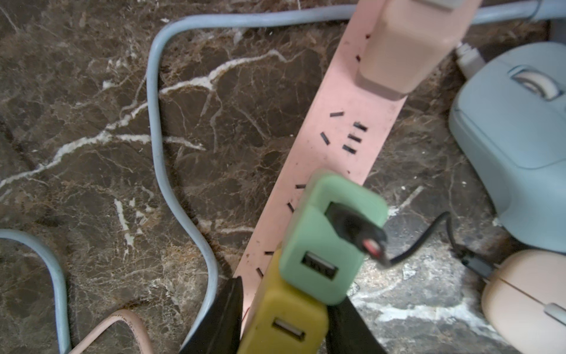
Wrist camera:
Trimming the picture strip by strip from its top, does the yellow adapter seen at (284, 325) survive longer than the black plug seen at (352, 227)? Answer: yes
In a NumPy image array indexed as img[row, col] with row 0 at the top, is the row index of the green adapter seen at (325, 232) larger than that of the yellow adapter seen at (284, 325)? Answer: no
